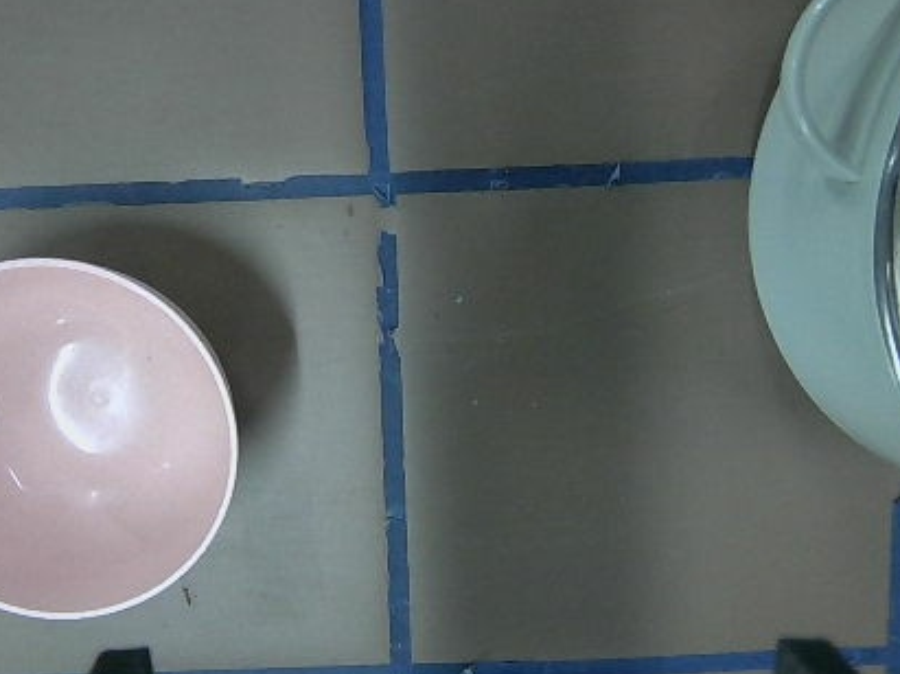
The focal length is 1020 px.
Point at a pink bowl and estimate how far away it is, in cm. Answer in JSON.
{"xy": [53, 419], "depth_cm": 46.1}
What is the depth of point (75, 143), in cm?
45.1
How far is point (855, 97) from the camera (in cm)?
33.7
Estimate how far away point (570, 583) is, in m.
0.483
